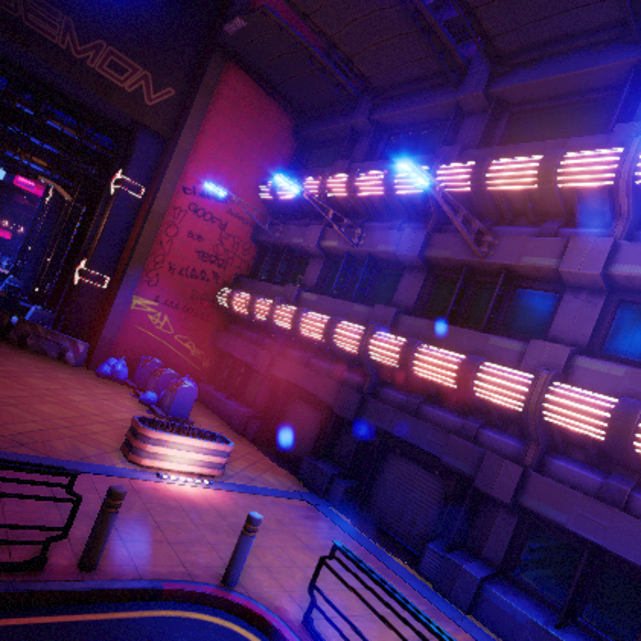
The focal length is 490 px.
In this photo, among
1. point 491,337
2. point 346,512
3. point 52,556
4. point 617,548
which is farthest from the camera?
point 346,512

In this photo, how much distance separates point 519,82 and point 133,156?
14545mm

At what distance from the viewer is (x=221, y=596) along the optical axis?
6.49m

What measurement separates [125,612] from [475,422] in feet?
24.1

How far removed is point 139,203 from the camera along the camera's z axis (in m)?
20.9

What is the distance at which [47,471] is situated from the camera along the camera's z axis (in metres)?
5.69

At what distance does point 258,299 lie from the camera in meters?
18.1

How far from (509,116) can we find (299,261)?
900 cm

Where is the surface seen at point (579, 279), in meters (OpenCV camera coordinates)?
(5.21, -0.81, 9.40)

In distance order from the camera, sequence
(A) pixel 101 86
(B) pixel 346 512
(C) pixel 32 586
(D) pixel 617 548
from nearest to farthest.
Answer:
1. (C) pixel 32 586
2. (D) pixel 617 548
3. (B) pixel 346 512
4. (A) pixel 101 86

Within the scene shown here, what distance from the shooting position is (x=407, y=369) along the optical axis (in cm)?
1131

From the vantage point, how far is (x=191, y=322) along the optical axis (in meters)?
20.5

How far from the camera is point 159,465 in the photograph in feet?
34.5

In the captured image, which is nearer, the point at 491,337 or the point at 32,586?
the point at 32,586

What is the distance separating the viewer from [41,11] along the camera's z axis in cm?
1836

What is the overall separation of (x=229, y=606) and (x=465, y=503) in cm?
528

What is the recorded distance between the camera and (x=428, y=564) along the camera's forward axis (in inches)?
375

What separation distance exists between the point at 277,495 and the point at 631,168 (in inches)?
399

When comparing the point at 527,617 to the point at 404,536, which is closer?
the point at 527,617

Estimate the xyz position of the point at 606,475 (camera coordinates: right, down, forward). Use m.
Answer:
(5.10, 2.76, 7.91)

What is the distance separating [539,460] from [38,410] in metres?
11.1

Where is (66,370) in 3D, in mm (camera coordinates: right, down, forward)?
(-8253, 1772, 17011)

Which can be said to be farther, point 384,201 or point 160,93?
point 160,93
